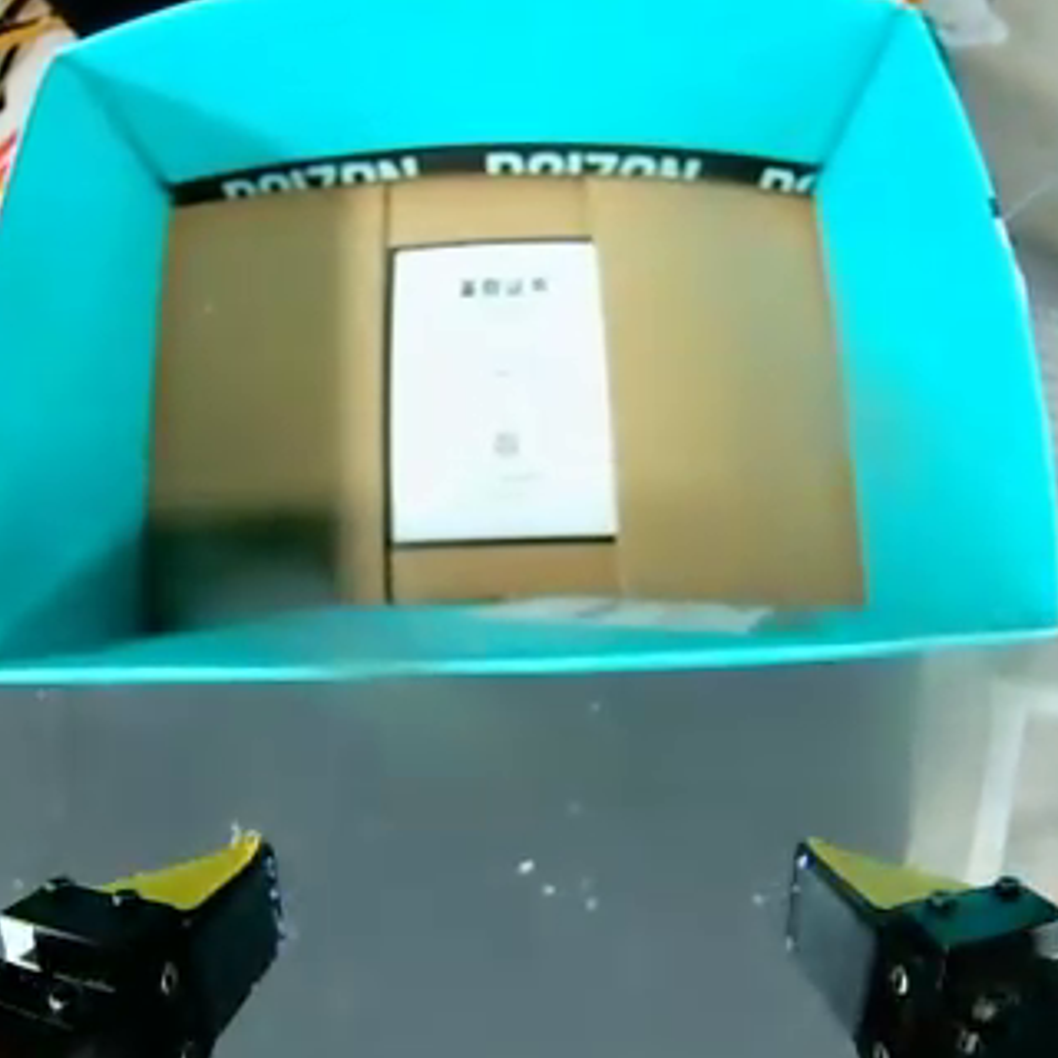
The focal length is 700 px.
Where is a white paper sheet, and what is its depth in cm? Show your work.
Position in the image: (500, 388)
Edge pixels: (387, 396), (608, 389)
Span in pixels = √((608 - 387)² + (396 - 389)²) = 221 px
Physical span ≈ 11.4 cm
Depth = focal length × physical span / span in pixels = 700 × 11.4 / 221 = 36.1 cm
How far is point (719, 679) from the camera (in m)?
0.349
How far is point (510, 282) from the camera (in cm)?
34.3
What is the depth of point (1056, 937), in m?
0.064
